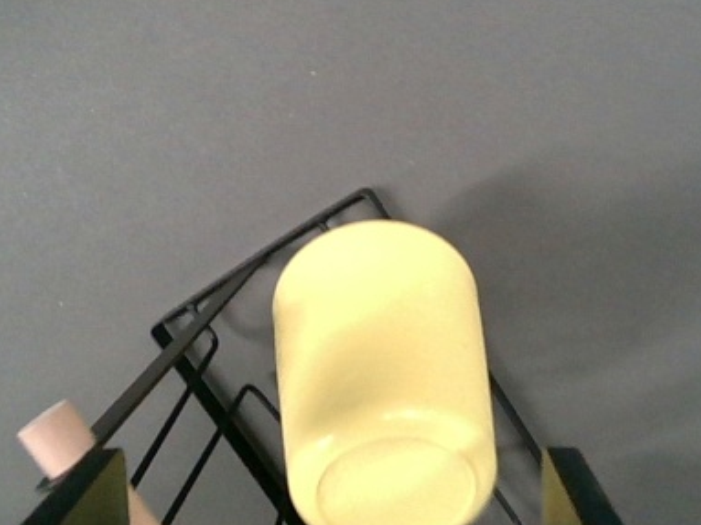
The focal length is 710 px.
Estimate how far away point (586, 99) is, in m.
0.310
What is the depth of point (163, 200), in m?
0.345
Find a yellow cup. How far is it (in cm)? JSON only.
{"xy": [383, 388], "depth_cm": 18.4}
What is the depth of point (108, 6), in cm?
32.6
